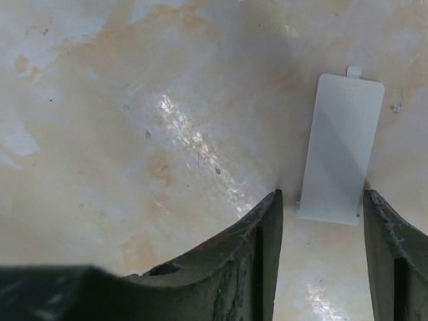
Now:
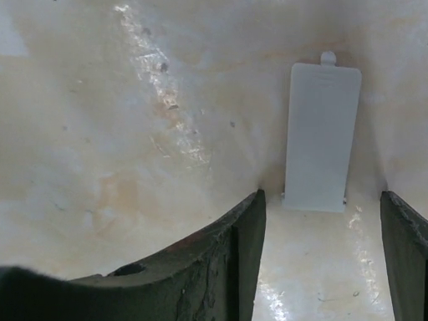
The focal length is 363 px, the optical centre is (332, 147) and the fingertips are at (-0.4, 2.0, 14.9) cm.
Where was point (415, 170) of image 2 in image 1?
[398, 175]
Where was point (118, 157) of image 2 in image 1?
[130, 222]
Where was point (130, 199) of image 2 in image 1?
[150, 259]
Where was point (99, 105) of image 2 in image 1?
[104, 180]
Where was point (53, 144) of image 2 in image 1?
[75, 222]
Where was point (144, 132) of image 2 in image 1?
[146, 195]
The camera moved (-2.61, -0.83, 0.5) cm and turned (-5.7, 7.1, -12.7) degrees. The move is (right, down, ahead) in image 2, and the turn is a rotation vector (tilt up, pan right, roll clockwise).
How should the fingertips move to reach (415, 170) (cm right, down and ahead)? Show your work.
Match in image 1: (398, 175)
Lens distortion: small
Without the rotation = (398, 175) rotated by (5.7, -7.1, 12.7) degrees = (349, 148)
Disparity in x = 349 − 415 = -66 px
Pixels from centre = 349 − 332 = 17 px
Depth = (focal length × move right − pixels from centre × move ahead) ÷ disparity = (363 × (-2.61) − 17 × 0.5) ÷ (-66) = (-947.43 − 8.5) ÷ (-66) = -955.93 ÷ (-66) = 14.5 cm
Right of the camera = (x − centre x) × depth ÷ focal length = (415 − 332) × 14.5 ÷ 363 = 3.3 cm
Down from the camera = (y − centre y) × depth ÷ focal length = (170 − 147) × 14.5 ÷ 363 = 0.9 cm
From the fingertips = (right, down, depth) − fingertips = (3.3, 0.9, 14.5) − (-0.4, 2.0, 14.9) = (3.7, -1.1, -0.4) cm
Between the fingers? maybe
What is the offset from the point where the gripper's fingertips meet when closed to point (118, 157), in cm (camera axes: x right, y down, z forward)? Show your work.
Match in image 1: (130, 222)
Lens distortion: small
Without the rotation = (130, 222) rotated by (5.7, -7.1, 12.7) degrees = (60, 135)
Disparity in x = 60 − 118 = -58 px
Pixels from centre = 60 − 332 = -272 px
Depth = (focal length × move right − pixels from centre × move ahead) ÷ disparity = (363 × (-2.61) − (-272) × 0.5) ÷ (-58) = (-947.43 − (-136)) ÷ (-58) = -811.43 ÷ (-58) = 14.0 cm
Right of the camera = (x − centre x) × depth ÷ focal length = (118 − 332) × 14.0 ÷ 363 = -8.3 cm
Down from the camera = (y − centre y) × depth ÷ focal length = (157 − 147) × 14.0 ÷ 363 = 0.4 cm
From the fingertips = (right, down, depth) − fingertips = (-8.3, 0.4, 14.0) − (-0.4, 2.0, 14.9) = (-7.9, -1.6, -0.9) cm
Between the fingers? no
